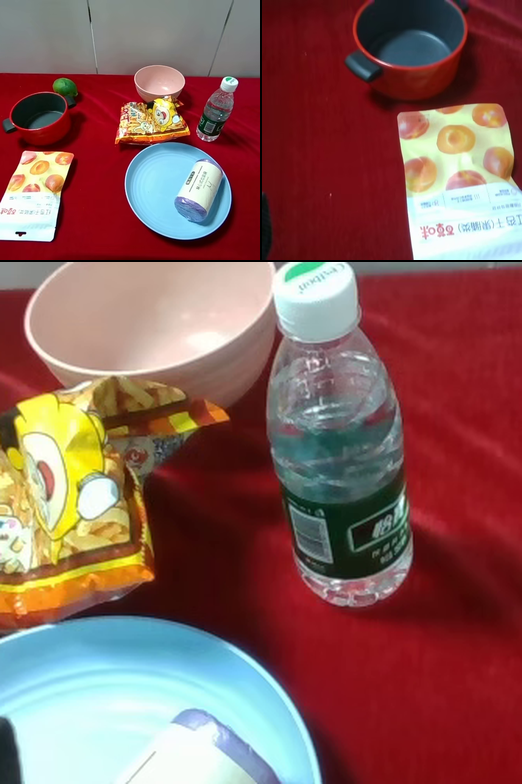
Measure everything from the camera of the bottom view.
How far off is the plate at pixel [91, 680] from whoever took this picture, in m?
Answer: 0.439m from the camera.
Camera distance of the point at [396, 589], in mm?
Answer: It's roughly 448mm from the lens.
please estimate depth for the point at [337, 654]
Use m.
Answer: That's 0.430m.
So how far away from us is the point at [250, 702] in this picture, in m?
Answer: Roughly 0.403m.
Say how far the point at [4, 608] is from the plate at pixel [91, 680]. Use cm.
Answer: Around 5.0cm.
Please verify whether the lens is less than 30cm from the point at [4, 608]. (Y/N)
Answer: N
